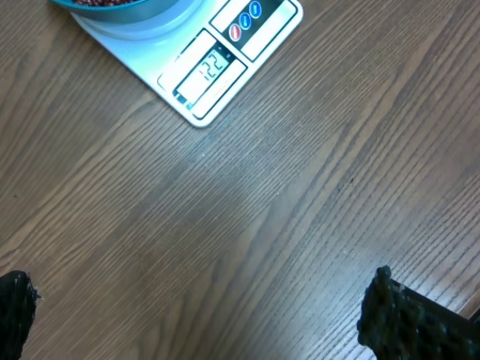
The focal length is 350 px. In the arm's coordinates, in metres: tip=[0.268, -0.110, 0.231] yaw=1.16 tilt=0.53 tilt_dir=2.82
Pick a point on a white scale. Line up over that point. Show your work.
White scale: at (196, 50)
Going straight down, the gripper lands at: (214, 221)
Offset right in the image ≈ -0.019 m
Offset up in the image ≈ 0.158 m
Image right, in the arm's axes = (cos(yaw), sin(yaw)) = (cos(1.16), sin(1.16)) = (0.399, 0.917)
Image up, in the arm's axes = (-sin(yaw), cos(yaw)) = (-0.917, 0.399)
Move = offset right * image right + offset up * image up = -0.019 * (0.399, 0.917) + 0.158 * (-0.917, 0.399) = (-0.152, 0.046) m
Target = tip + move = (0.268, -0.110) + (-0.152, 0.046) = (0.116, -0.064) m
Distance to move = sqrt((-0.152)^2 + 0.046^2) = 0.159 m
Already lined up (within 0.02 m)? 0.159 >= 0.02, so no
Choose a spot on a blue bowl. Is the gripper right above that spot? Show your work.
Blue bowl: at (134, 12)
Going straight down, the gripper lands at: (214, 221)
Offset right in the image ≈ -0.062 m
Offset up in the image ≈ 0.164 m
Image right, in the arm's axes = (cos(yaw), sin(yaw)) = (cos(1.16), sin(1.16)) = (0.399, 0.917)
Image up, in the arm's axes = (-sin(yaw), cos(yaw)) = (-0.917, 0.399)
Move = offset right * image right + offset up * image up = -0.062 * (0.399, 0.917) + 0.164 * (-0.917, 0.399) = (-0.175, 0.009) m
Target = tip + move = (0.268, -0.110) + (-0.175, 0.009) = (0.093, -0.101) m
Distance to move = sqrt((-0.175)^2 + 0.009^2) = 0.175 m
Lined up (within 0.02 m)? 0.175 >= 0.02, so no
